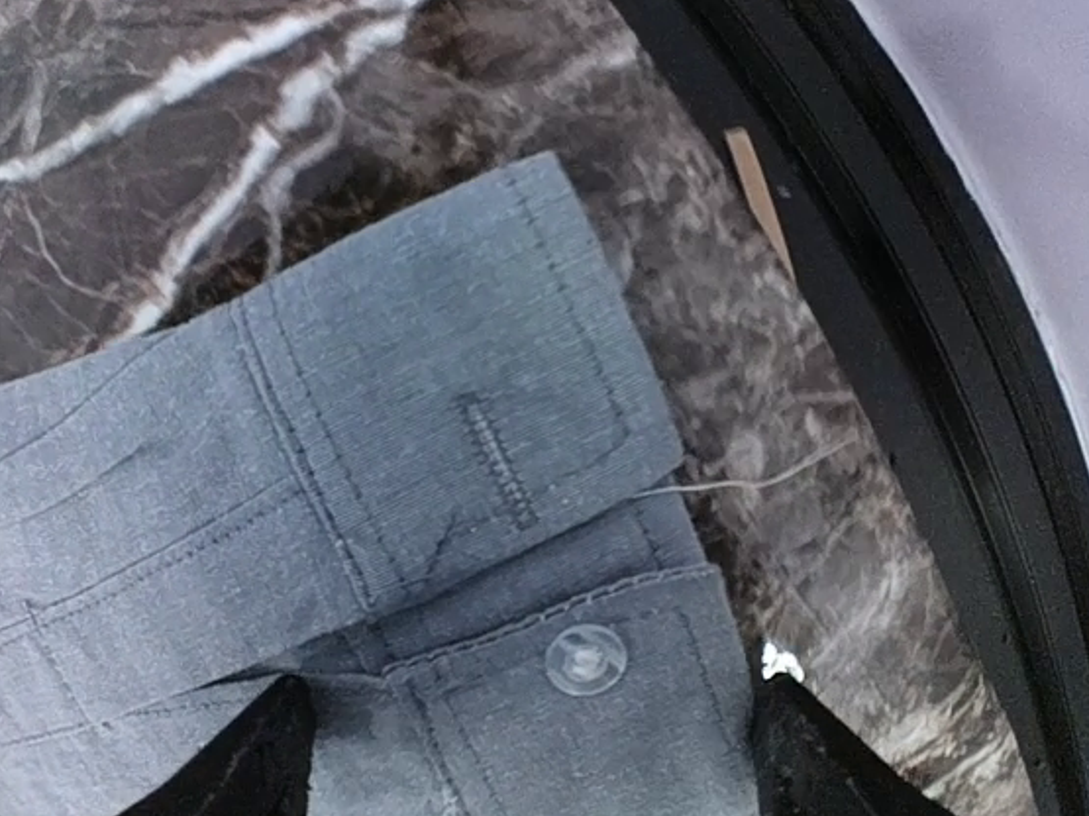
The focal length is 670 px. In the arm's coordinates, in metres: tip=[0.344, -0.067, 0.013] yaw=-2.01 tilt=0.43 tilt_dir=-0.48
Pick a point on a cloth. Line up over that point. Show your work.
Cloth: pixel (363, 479)
Where the gripper would land: (534, 712)
Gap right in the image ≈ -0.022 m
Gap up in the image ≈ 0.037 m
Image right, in the arm's axes = (cos(yaw), sin(yaw)) = (cos(-2.01), sin(-2.01)) = (-0.425, -0.905)
Image up, in the arm's axes = (-sin(yaw), cos(yaw)) = (0.905, -0.425)
Move = gap right × image right + gap up × image up = -0.022 × (-0.425, -0.905) + 0.037 × (0.905, -0.425) = (0.043, 0.004) m
Target = tip + move = (0.344, -0.067) + (0.043, 0.004) = (0.387, -0.063) m
Distance to move = √(0.043² + 0.004²) = 0.043 m
Already lined up (within 0.02 m)? 0.043 ≥ 0.02, so no
